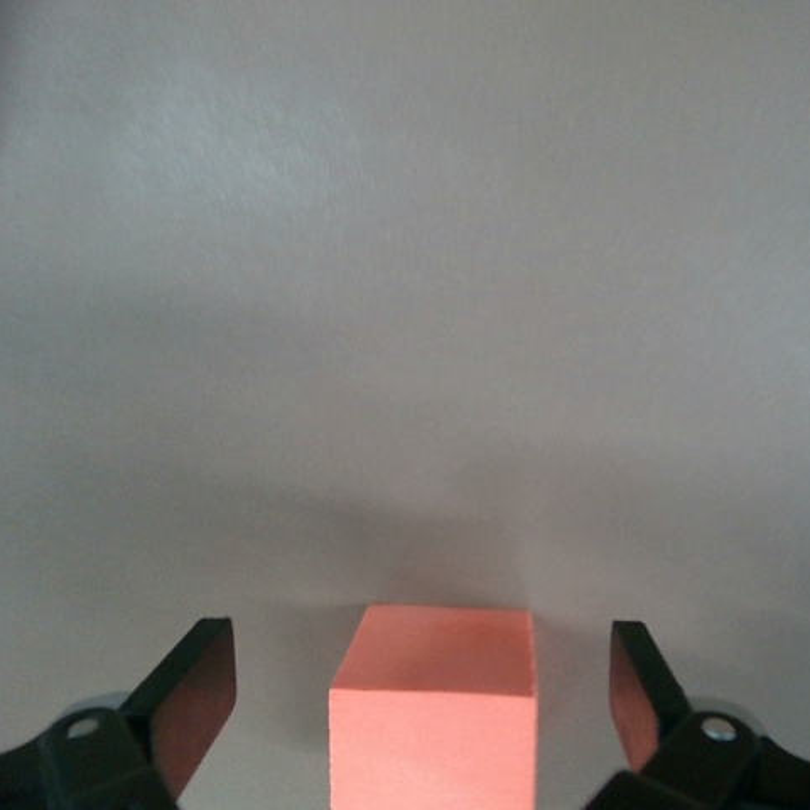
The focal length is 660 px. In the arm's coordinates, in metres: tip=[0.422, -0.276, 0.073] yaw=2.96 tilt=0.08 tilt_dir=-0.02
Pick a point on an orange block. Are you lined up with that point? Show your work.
Orange block: at (432, 692)
Spot straight below the gripper: (451, 555)
Error right in the image: about -0.001 m
Error up in the image: about -0.024 m
Image right, in the arm's axes = (cos(yaw), sin(yaw)) = (cos(2.96), sin(2.96)) = (-0.984, 0.181)
Image up, in the arm's axes = (-sin(yaw), cos(yaw)) = (-0.181, -0.984)
Move = error right * image right + error up * image up = -0.001 * (-0.984, 0.181) + (-0.024) * (-0.181, -0.984) = (0.005, 0.023) m
Target = tip + move = (0.422, -0.276) + (0.005, 0.023) = (0.427, -0.253) m
Length of the move = sqrt(0.005^2 + 0.023^2) = 0.024 m
Lined up (within 0.02 m)? 0.024 >= 0.02, so no
